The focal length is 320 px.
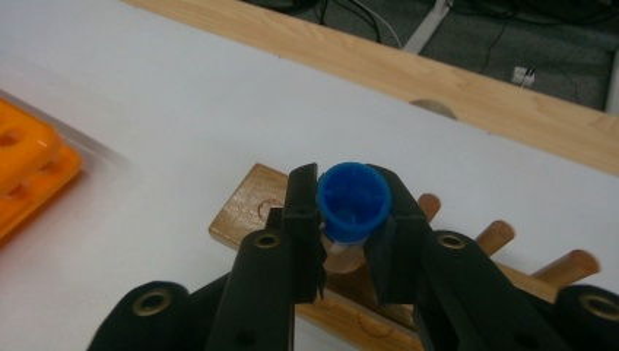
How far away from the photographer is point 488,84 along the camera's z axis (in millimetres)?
317

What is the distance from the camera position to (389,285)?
0.244ft

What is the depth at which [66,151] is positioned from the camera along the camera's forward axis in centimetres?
21.3

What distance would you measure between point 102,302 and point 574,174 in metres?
0.328

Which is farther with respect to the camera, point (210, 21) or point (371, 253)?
point (210, 21)

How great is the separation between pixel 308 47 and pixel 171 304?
0.341 m

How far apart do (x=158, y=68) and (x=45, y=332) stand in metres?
0.229

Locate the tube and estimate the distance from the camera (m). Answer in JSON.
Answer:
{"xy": [354, 199], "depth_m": 0.086}

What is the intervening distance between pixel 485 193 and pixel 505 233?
106 millimetres

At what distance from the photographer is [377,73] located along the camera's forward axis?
327 mm

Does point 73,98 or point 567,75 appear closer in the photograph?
point 73,98

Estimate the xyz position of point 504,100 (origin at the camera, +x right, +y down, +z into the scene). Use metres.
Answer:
(0.188, -0.072, 0.304)

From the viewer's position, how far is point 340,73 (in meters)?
0.328

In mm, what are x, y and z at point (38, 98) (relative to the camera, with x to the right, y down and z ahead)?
(-242, -68, 282)

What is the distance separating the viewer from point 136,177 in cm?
23.3

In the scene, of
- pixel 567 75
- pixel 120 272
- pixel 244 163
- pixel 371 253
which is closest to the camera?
pixel 371 253

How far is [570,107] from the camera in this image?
29.8 centimetres

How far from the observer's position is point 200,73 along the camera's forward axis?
298 millimetres
